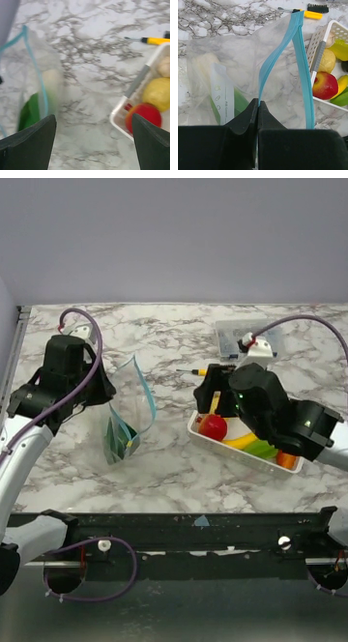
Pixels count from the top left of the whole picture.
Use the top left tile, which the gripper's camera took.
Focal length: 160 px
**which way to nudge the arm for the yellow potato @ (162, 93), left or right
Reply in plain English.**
The lateral correction needed for the yellow potato @ (162, 93) is to the right.

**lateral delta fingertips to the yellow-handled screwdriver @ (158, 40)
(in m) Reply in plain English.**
The TCP must translate sideways to align with the yellow-handled screwdriver @ (158, 40), by 0.161 metres right.

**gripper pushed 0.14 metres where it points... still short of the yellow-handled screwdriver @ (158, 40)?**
Yes

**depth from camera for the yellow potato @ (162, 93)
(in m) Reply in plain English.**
The yellow potato @ (162, 93) has a depth from the camera of 0.319 metres.

